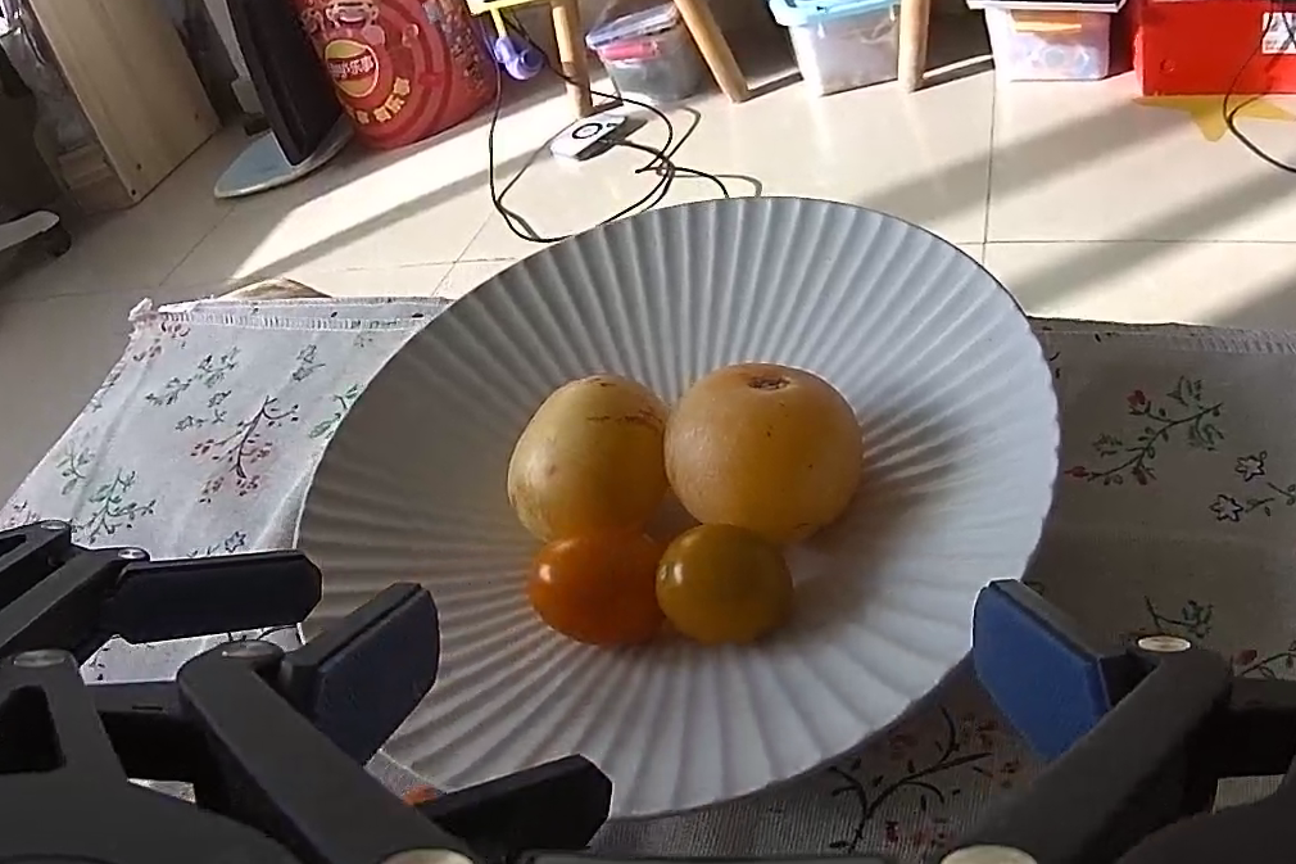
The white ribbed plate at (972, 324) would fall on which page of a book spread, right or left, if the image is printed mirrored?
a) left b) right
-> a) left
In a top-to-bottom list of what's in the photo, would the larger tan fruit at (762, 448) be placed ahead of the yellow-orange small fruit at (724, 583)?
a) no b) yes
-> b) yes
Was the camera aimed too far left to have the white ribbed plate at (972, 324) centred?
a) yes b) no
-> a) yes
